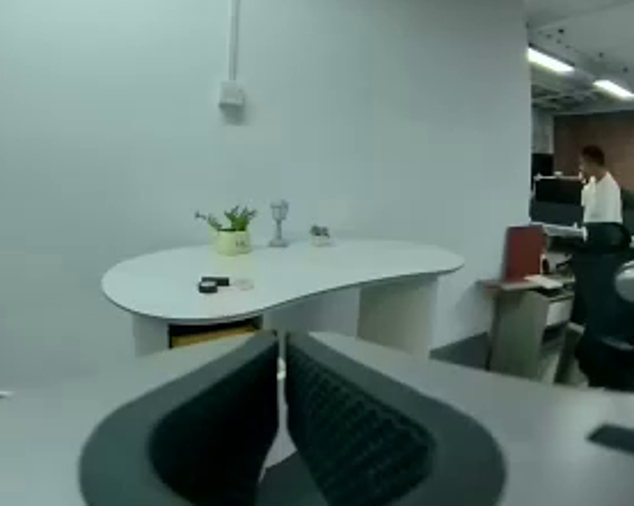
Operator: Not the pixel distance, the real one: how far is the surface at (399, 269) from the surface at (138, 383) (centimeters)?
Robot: approx 111.0 cm
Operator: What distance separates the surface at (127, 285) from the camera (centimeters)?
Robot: It's about 83.7 cm away.
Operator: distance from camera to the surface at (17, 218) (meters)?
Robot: Maybe 0.997 m.
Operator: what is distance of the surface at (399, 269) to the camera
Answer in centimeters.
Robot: I'd estimate 114.5 cm.
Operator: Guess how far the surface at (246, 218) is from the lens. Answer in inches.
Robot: Looks like 47.3 in.
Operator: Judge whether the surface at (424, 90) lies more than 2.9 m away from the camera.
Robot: no
